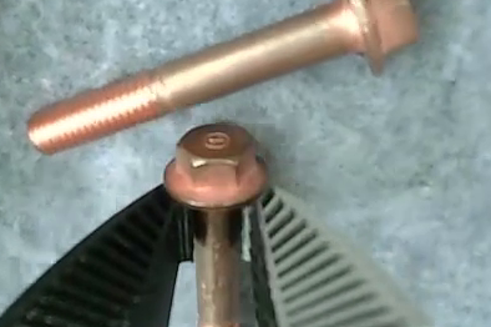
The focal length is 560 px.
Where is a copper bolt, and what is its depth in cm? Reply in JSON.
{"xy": [369, 21], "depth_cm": 9.5}
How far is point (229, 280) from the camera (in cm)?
12.0
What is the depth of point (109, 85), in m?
0.108
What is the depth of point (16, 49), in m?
0.109
